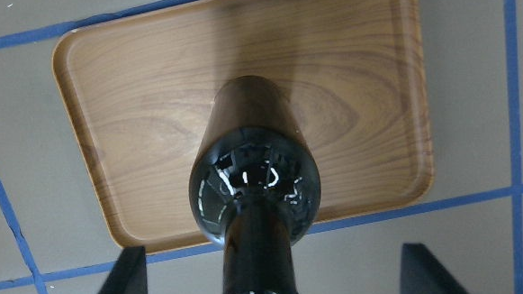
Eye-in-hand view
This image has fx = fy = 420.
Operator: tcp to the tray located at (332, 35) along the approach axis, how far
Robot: 0.203 m
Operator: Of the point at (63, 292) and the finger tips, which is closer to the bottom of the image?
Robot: the point at (63, 292)
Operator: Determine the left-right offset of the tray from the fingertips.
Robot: 0.067 m right
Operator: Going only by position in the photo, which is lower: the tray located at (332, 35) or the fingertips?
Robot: the fingertips
